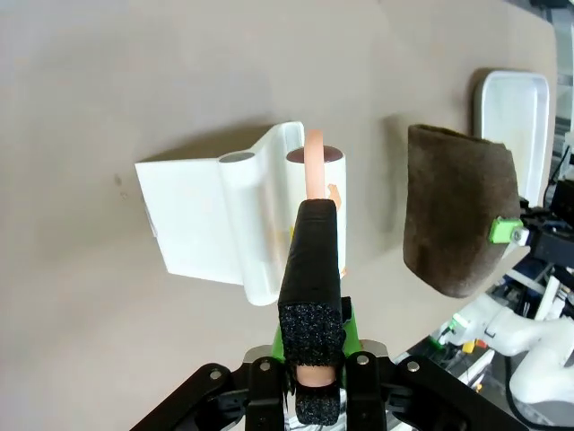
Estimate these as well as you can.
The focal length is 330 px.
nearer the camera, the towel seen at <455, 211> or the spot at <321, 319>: The spot at <321, 319>
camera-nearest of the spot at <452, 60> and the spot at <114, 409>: The spot at <114, 409>
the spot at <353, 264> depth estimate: 15 inches
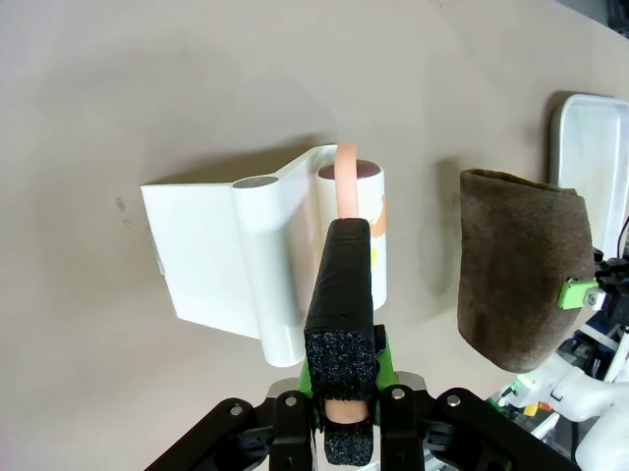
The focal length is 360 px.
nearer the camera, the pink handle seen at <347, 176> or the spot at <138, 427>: The pink handle seen at <347, 176>
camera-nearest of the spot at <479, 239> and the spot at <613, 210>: The spot at <479, 239>
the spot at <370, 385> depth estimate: 4 inches
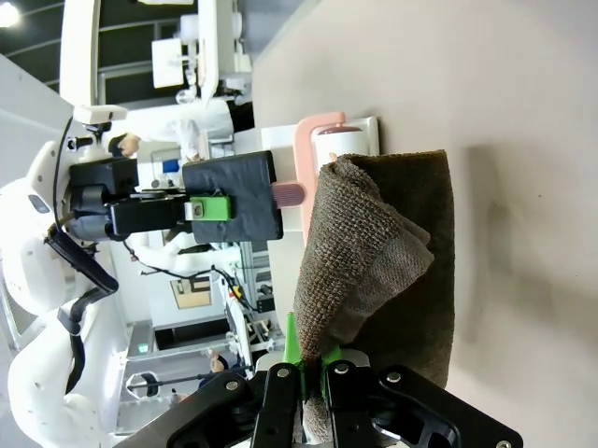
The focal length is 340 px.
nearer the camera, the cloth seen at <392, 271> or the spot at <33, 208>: The cloth seen at <392, 271>
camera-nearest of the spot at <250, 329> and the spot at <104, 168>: The spot at <104, 168>
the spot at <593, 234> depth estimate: 5 inches
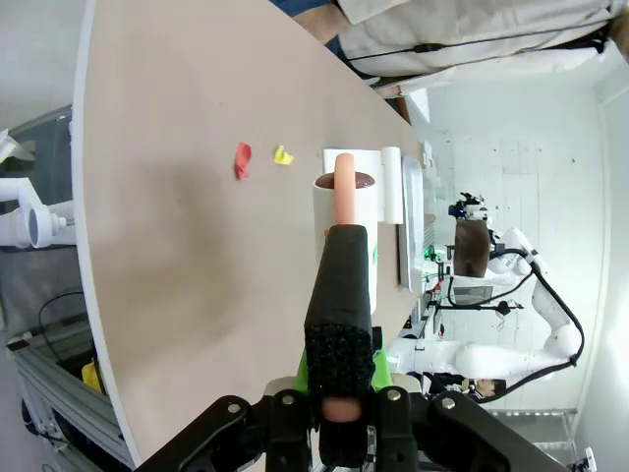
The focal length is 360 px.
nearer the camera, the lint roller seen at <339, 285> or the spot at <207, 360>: The lint roller seen at <339, 285>
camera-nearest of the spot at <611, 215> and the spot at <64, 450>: The spot at <64, 450>
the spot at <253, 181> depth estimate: 13 inches
